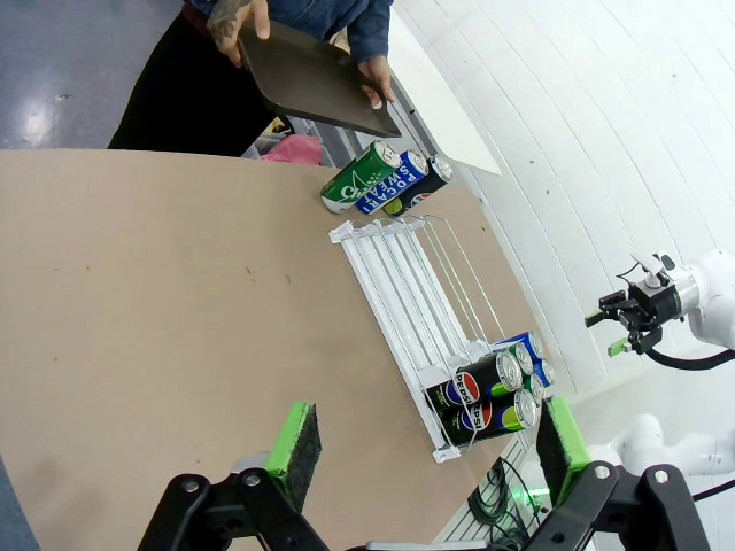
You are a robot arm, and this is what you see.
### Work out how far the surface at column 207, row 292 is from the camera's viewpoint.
42.3 centimeters

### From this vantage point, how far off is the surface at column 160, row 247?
40.0 centimeters

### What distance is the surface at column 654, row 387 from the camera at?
161.0 centimeters

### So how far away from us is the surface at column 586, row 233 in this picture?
174.6 centimeters

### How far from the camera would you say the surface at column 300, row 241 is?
56.3 centimeters

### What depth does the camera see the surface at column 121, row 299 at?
34.6 centimeters

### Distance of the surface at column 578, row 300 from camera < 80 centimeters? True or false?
False

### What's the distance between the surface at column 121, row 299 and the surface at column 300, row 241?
26.8 centimeters

